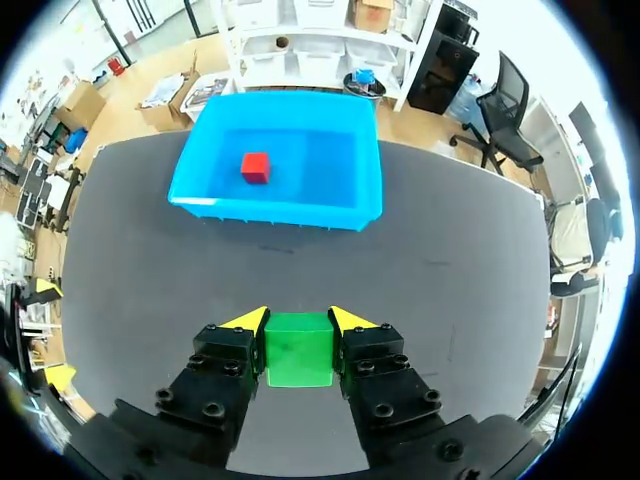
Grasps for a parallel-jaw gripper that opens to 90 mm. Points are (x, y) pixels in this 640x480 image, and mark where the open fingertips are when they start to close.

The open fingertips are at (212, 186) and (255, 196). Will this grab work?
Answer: No

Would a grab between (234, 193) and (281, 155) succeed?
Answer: Yes

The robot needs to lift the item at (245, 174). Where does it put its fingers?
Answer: [[239, 173], [278, 172]]

